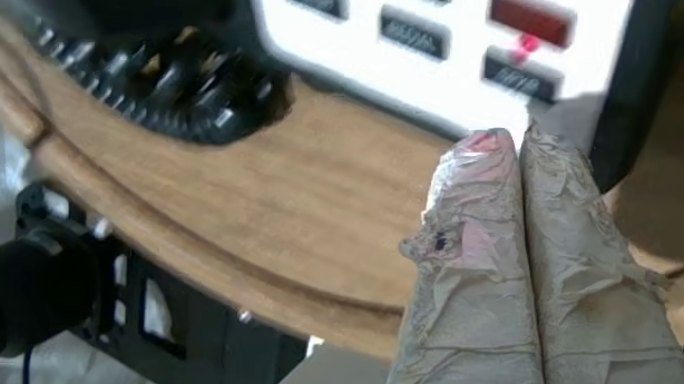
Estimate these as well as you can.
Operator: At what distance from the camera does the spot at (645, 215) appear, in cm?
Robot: 16.0 centimetres
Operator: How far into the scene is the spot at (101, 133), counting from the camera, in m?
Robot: 0.281 metres
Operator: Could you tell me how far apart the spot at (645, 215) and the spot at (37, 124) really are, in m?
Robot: 0.242 metres
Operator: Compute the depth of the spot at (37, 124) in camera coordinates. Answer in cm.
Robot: 30.5 centimetres
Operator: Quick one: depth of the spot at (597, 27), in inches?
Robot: 4.2 inches
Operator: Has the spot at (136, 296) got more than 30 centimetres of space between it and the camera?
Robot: yep
